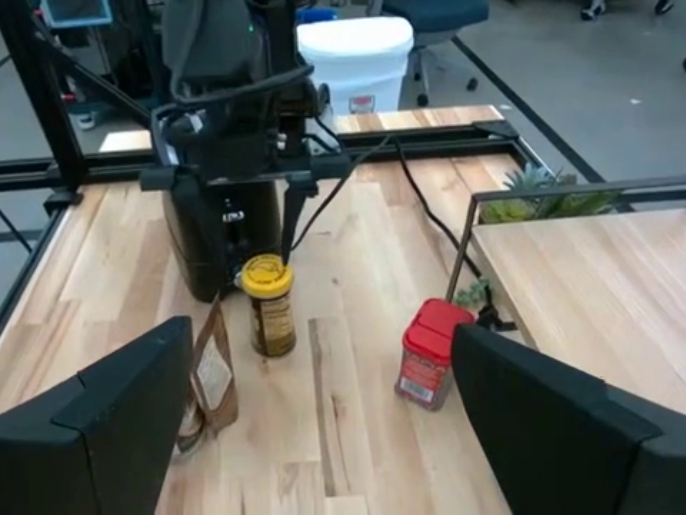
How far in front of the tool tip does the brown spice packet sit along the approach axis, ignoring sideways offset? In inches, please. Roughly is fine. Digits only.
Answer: 9
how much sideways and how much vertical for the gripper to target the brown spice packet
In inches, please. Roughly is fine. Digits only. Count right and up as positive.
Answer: -3, -6
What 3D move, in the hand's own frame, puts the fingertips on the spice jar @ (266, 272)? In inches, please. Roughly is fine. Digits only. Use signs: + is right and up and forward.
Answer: -1, -4, 12
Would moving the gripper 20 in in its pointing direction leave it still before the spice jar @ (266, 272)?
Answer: No.
